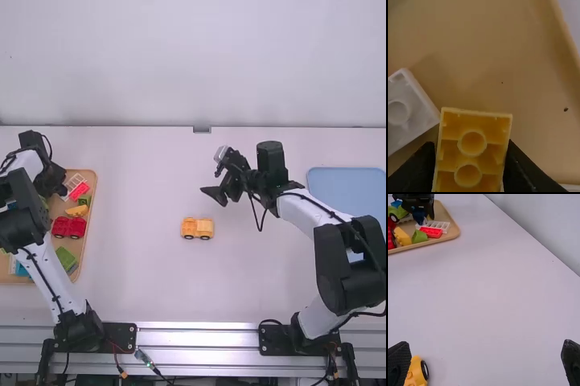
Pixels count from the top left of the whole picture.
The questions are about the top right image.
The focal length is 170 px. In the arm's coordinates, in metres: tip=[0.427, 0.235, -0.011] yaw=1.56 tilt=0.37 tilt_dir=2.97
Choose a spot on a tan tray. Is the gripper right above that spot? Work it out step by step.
Tan tray: at (499, 45)
Spot straight below the gripper: (468, 149)
Error right in the picture ≈ 0.018 m
Error up in the picture ≈ 0.057 m
Picture right, in the arm's axes = (cos(yaw), sin(yaw)) = (cos(1.56), sin(1.56)) = (0.011, 1.000)
Picture up, in the arm's axes = (-sin(yaw), cos(yaw)) = (-1.000, 0.011)
Move = error right · picture right + error up · picture up = 0.018 · (0.011, 1.000) + 0.057 · (-1.000, 0.011) = (-0.057, 0.019) m
Target = tip + move = (0.427, 0.235) + (-0.057, 0.019) = (0.370, 0.254) m
Distance to move = √((-0.057)² + 0.019²) = 0.060 m
Lined up (within 0.02 m)? 0.060 ≥ 0.02, so no
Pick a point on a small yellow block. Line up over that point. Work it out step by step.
Small yellow block: at (473, 122)
Spot straight below the gripper: (468, 149)
Error right in the picture ≈ 0.002 m
Error up in the picture ≈ 0.019 m
Picture right, in the arm's axes = (cos(yaw), sin(yaw)) = (cos(1.56), sin(1.56)) = (0.011, 1.000)
Picture up, in the arm's axes = (-sin(yaw), cos(yaw)) = (-1.000, 0.011)
Move = error right · picture right + error up · picture up = 0.002 · (0.011, 1.000) + 0.019 · (-1.000, 0.011) = (-0.019, 0.002) m
Target = tip + move = (0.427, 0.235) + (-0.019, 0.002) = (0.408, 0.237) m
Distance to move = √((-0.019)² + 0.002²) = 0.019 m
Lined up before the move (within 0.02 m)? 0.019 < 0.02, so yes
